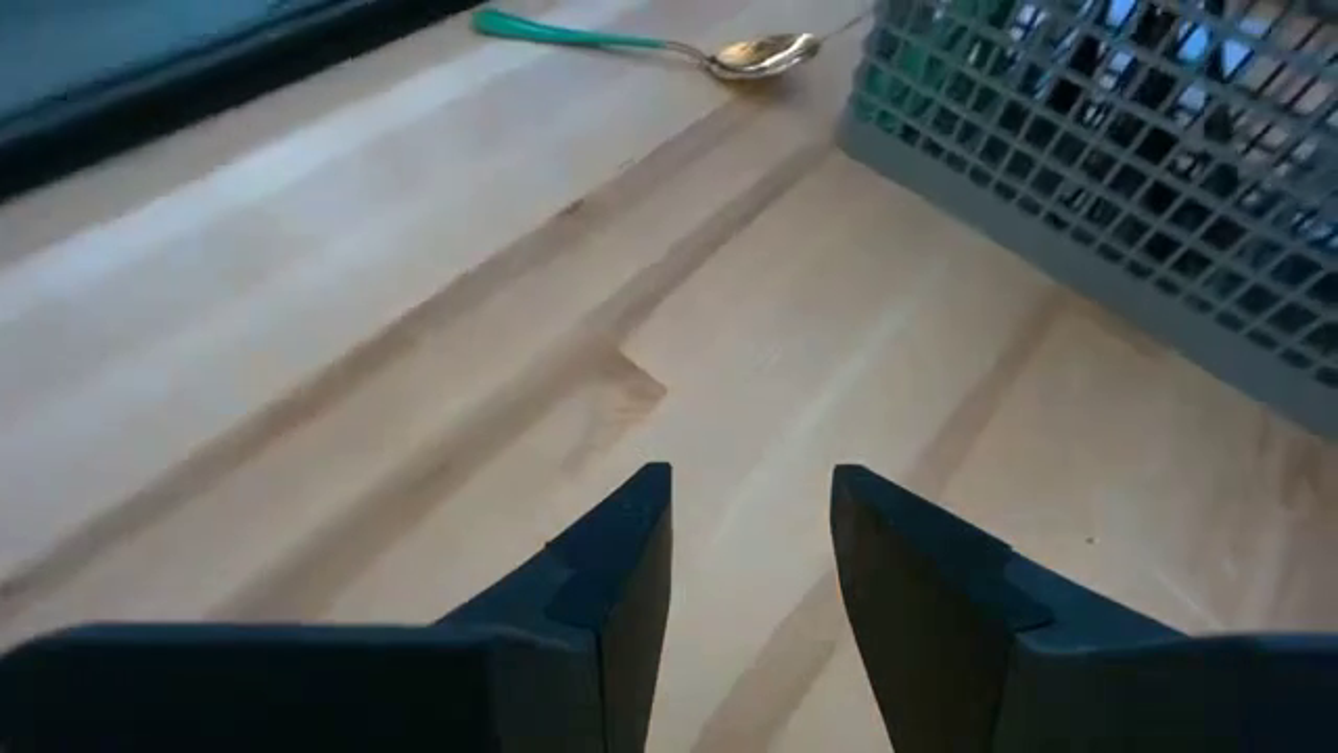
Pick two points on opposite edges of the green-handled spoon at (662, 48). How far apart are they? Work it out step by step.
Physical span ≈ 16.4 cm
Opposite edges: (486, 34), (807, 60)
Apparent span = sqrt((807 - 486)^2 + (60 - 34)^2) = 322 px
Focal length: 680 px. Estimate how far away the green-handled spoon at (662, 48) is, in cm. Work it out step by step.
Distance from the camera = focal length * physical span / apparent span = 680 * 16.4 / 322 = 34.6 cm
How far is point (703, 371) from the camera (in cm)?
24.1
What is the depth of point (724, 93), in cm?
33.7
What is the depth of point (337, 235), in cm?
25.8
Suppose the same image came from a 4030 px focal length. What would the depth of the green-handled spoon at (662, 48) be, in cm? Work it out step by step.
Distance from the camera = focal length * physical span / apparent span = 4030 * 16.4 / 322 = 205.3 cm
